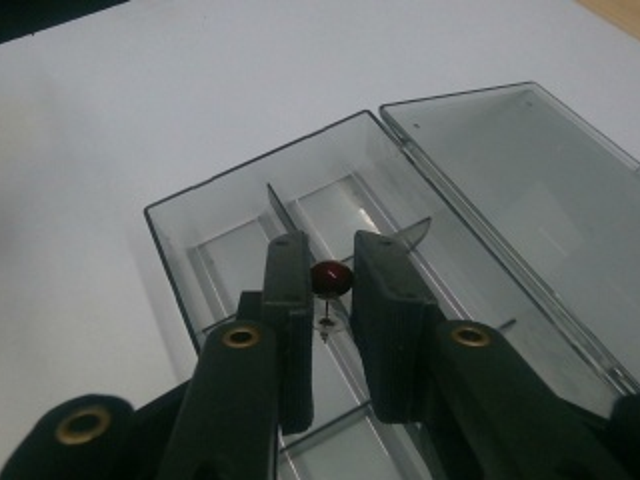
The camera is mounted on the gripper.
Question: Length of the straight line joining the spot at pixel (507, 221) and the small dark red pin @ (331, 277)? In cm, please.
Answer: roughly 18.1 cm

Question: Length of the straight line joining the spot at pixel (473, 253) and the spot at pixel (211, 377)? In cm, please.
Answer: roughly 15.8 cm

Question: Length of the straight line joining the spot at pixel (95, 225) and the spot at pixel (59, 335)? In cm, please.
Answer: roughly 6.9 cm

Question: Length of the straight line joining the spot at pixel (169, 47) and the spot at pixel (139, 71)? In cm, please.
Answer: roughly 3.4 cm

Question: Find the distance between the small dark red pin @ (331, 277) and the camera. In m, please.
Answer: roughly 0.089 m

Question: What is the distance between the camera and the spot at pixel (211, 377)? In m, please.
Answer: roughly 0.059 m

